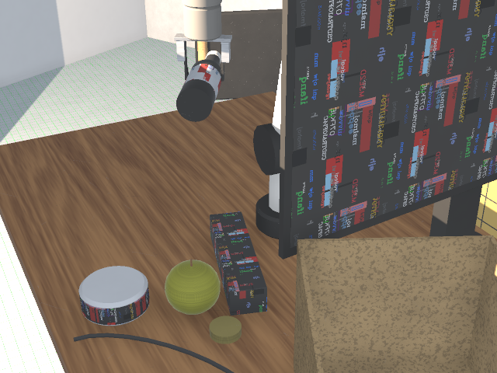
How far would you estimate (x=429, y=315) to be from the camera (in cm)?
76.7

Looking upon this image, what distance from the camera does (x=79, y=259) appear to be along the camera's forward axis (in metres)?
0.992

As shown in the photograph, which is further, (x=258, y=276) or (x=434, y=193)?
(x=258, y=276)

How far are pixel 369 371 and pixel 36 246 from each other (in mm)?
509

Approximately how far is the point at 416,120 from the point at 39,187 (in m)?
0.675

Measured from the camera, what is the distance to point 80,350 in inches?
32.61

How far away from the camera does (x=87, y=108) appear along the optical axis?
3589 millimetres

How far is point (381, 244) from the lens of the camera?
28.40 inches

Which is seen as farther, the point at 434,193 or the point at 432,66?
the point at 434,193

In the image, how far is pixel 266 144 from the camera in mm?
978

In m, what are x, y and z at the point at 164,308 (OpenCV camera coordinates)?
(-0.106, 0.153, 0.895)

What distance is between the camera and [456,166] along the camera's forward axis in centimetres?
82.5

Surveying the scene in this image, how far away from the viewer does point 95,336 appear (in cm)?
84.4

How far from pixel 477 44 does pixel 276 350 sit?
408 millimetres

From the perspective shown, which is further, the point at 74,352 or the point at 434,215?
the point at 434,215

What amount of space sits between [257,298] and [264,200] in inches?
8.74

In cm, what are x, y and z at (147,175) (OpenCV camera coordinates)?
(-17.3, -1.9, 121.1)

